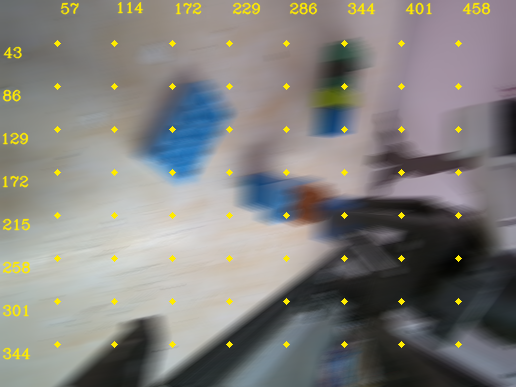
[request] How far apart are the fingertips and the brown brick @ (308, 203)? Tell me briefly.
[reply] My estimate: 129 millimetres.
